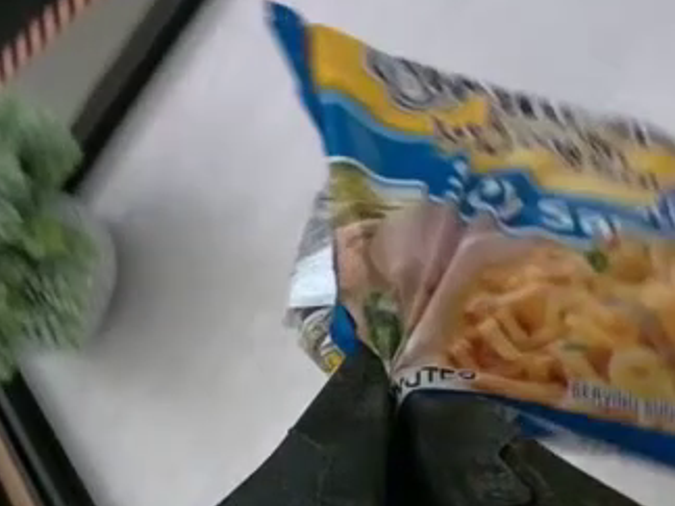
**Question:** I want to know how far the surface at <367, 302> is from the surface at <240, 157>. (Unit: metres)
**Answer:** Approx. 0.268 metres.

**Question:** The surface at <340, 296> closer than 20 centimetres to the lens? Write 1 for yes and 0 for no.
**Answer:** 1

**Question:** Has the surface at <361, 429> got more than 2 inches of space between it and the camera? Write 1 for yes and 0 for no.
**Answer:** 1

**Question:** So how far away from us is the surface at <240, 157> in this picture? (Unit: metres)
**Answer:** Approx. 0.358 metres.

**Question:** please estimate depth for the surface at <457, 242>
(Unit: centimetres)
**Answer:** Approx. 11.2 centimetres.

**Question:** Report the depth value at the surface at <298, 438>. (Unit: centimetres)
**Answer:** Approx. 7.3 centimetres.

